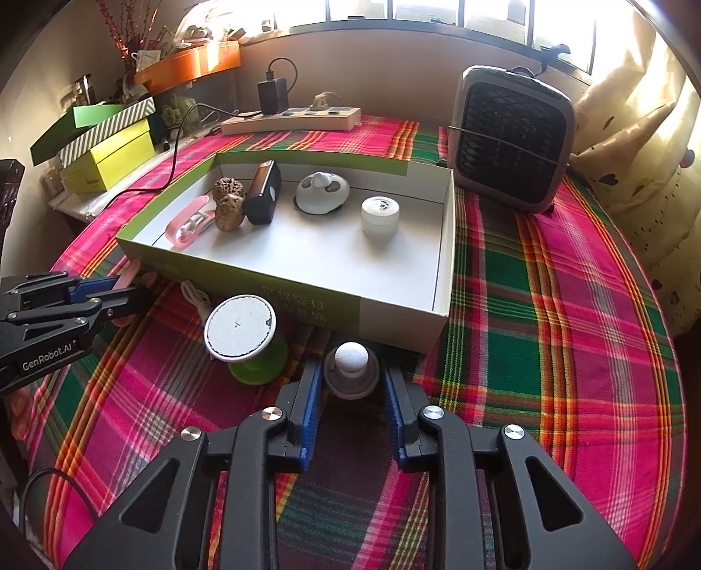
The z-distance from the camera to pixel (507,204) is 21.8 cm.
The segment joining pixel (514,141) and pixel (290,391) has a length of 24.7 cm.
Seen from the camera, pixel (535,131) lies at a depth of 15.4 cm.
Of pixel (430,179) and pixel (290,391), the one farther from the camera is pixel (430,179).
